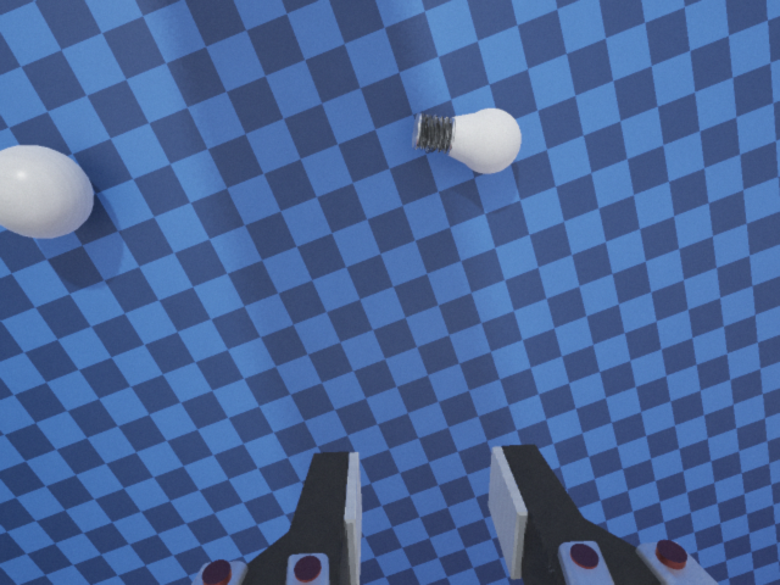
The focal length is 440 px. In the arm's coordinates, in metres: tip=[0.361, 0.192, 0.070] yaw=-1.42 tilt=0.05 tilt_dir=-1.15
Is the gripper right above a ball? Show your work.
Ball: pixel (42, 191)
Where the gripper would land: (384, 295)
Gap right in the picture ≈ -0.141 m
Gap up in the picture ≈ 0.064 m
Picture right, in the arm's axes = (cos(yaw), sin(yaw)) = (cos(-1.42), sin(-1.42)) = (0.150, -0.989)
Picture up, in the arm's axes = (-sin(yaw), cos(yaw)) = (0.989, 0.150)
Move = gap right × picture right + gap up × picture up = -0.141 × (0.150, -0.989) + 0.064 × (0.989, 0.150) = (0.042, 0.149) m
Goal = tip + move = (0.361, 0.192) + (0.042, 0.149) = (0.403, 0.341) m
Distance to move = √(0.042² + 0.149²) = 0.155 m
Lined up (within 0.02 m)? 0.155 ≥ 0.02, so no
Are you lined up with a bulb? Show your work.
Bulb: pixel (471, 138)
Where the gripper would land: (384, 295)
Gap right in the picture ≈ 0.039 m
Gap up in the picture ≈ 0.081 m
Picture right, in the arm's axes = (cos(yaw), sin(yaw)) = (cos(-1.42), sin(-1.42)) = (0.150, -0.989)
Picture up, in the arm's axes = (-sin(yaw), cos(yaw)) = (0.989, 0.150)
Move = gap right × picture right + gap up × picture up = 0.039 × (0.150, -0.989) + 0.081 × (0.989, 0.150) = (0.086, -0.026) m
Goal = tip + move = (0.361, 0.192) + (0.086, -0.026) = (0.447, 0.166) m
Distance to move = √(0.086² + (-0.026)²) = 0.090 m
Lined up (within 0.02 m)? 0.090 ≥ 0.02, so no
